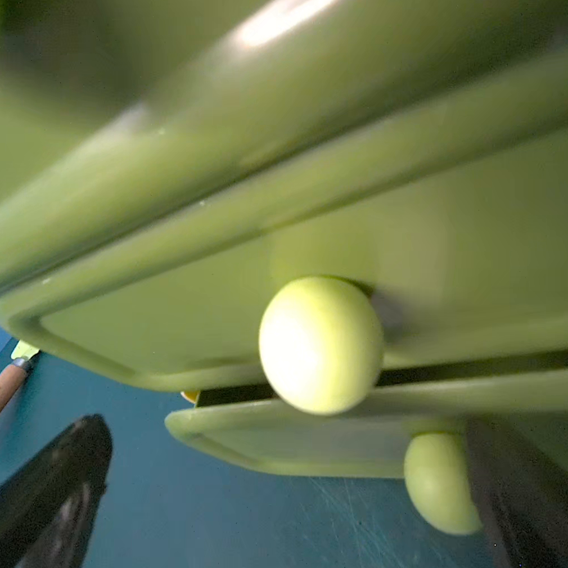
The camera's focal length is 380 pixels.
the round pale knob located at 319,338 range from camera: 2.4 in
the round pale knob located at 319,338 aperture needed: 0.8 in
